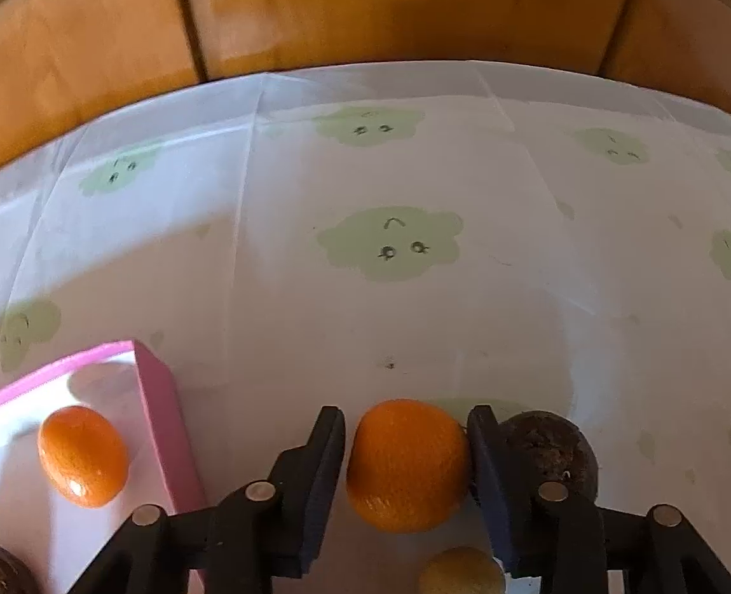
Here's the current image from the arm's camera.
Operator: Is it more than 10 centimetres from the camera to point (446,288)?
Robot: yep
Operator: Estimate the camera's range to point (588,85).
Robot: Approximately 27.2 centimetres.
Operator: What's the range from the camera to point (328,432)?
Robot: It's 9.8 centimetres away.
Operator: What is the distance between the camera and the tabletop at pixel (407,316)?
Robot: The camera is 15.9 centimetres from the tabletop at pixel (407,316).
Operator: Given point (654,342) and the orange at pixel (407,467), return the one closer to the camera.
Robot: The orange at pixel (407,467) sits closer.
